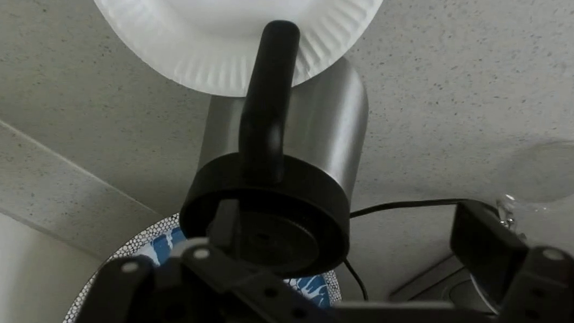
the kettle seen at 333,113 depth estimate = 32 centimetres
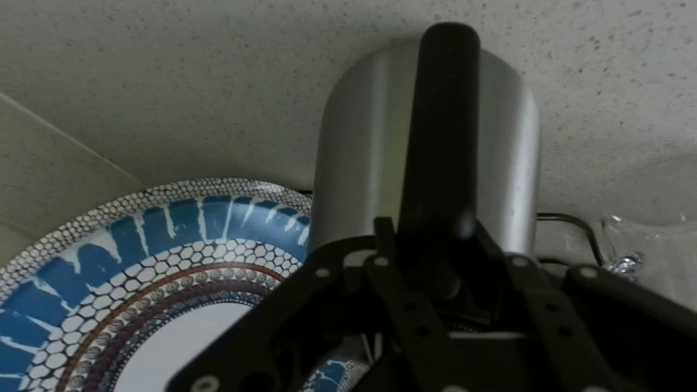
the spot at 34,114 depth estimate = 38 centimetres
